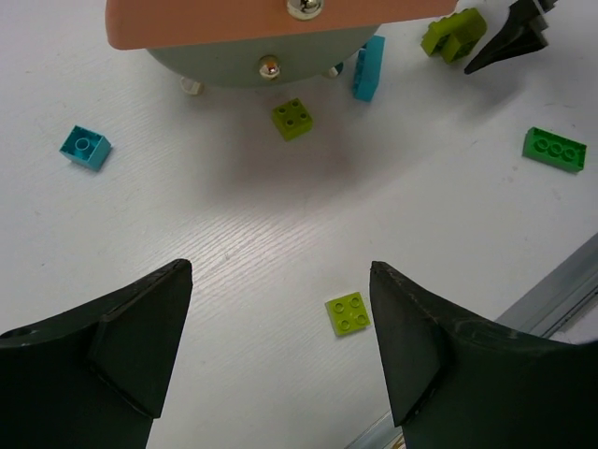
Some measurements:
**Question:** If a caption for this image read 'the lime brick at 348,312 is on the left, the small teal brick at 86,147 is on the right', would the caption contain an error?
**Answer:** yes

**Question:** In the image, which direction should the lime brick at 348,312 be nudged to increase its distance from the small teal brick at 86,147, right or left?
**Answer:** right

